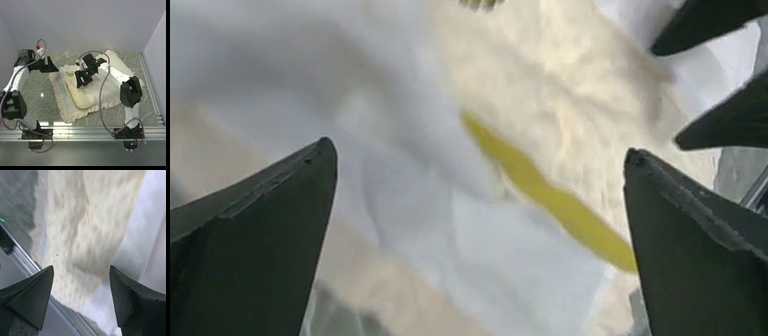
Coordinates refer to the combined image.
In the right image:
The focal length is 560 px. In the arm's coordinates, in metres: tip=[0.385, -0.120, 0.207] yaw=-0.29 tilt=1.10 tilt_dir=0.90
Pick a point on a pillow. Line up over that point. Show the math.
Pillow: pixel (573, 74)
Spot straight below the gripper: (283, 146)
Error right in the picture: about 0.132 m
Error up in the picture: about 0.043 m
Picture right, in the arm's axes = (cos(yaw), sin(yaw)) = (cos(-0.29), sin(-0.29)) = (0.958, -0.286)
Picture up, in the arm's axes = (-sin(yaw), cos(yaw)) = (0.286, 0.958)
Move = error right * picture right + error up * picture up = 0.132 * (0.958, -0.286) + 0.043 * (0.286, 0.958) = (0.139, 0.003) m
Goal = tip + move = (0.385, -0.120) + (0.139, 0.003) = (0.524, -0.117) m
Length of the move = sqrt(0.139^2 + 0.003^2) = 0.139 m
Lined up already (within 0.02 m)? 0.139 >= 0.02, so no
